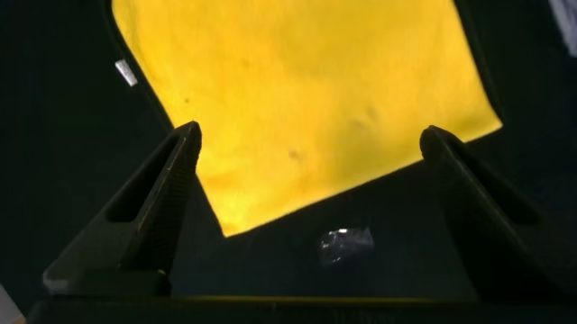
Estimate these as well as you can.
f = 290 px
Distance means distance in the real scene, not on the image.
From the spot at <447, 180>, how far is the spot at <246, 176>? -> approx. 21.5 cm
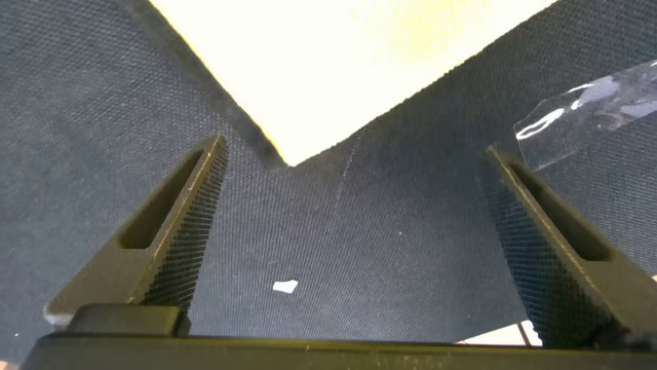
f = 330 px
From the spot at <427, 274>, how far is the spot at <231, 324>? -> approx. 13.7 cm
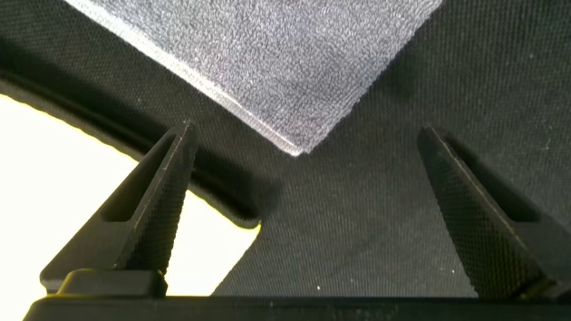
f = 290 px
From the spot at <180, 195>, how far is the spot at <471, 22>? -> approx. 13.2 cm
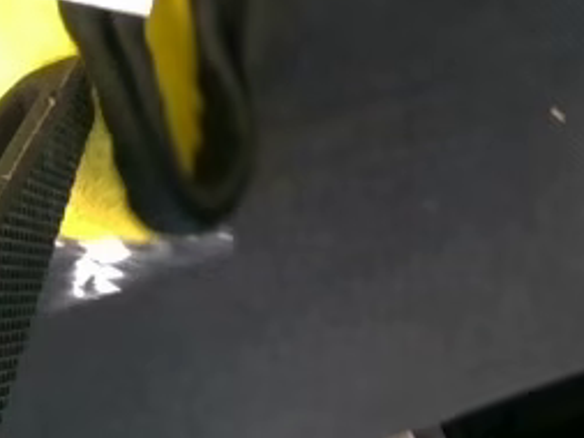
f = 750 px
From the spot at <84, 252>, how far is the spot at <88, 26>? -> approx. 6.6 cm
